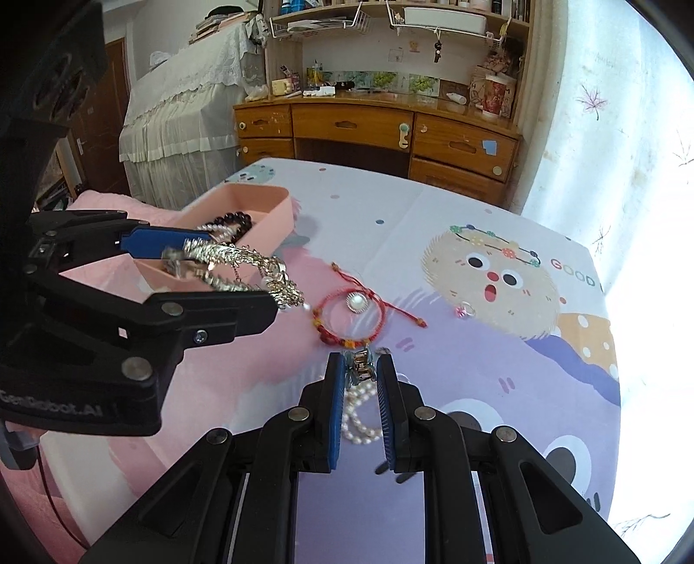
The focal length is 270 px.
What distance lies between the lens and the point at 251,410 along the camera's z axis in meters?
0.18

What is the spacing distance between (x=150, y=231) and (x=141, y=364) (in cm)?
10.6

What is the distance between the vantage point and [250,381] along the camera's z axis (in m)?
0.19

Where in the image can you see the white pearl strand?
(358,414)

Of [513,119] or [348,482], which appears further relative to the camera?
[513,119]

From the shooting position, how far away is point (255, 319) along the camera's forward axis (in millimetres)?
100

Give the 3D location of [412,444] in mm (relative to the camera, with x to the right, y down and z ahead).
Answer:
(16, 44, 70)

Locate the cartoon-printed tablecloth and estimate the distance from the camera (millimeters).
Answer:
(477, 217), 352 millimeters

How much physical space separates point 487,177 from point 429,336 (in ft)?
2.54

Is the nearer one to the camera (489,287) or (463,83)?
(489,287)

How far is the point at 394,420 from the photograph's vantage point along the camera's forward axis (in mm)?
77

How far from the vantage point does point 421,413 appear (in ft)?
0.26

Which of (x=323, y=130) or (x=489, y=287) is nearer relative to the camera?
(x=489, y=287)

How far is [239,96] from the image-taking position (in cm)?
97.2

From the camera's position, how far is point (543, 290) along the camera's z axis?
26.1 cm

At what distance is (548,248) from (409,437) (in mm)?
375

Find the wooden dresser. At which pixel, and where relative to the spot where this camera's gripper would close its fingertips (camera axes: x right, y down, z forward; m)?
(369, 126), offset (0.035, -0.635, 0.668)

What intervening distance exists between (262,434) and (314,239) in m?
0.27

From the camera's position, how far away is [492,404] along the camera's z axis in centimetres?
18.0

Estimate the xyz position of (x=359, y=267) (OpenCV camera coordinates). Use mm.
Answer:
(1, -32, 276)
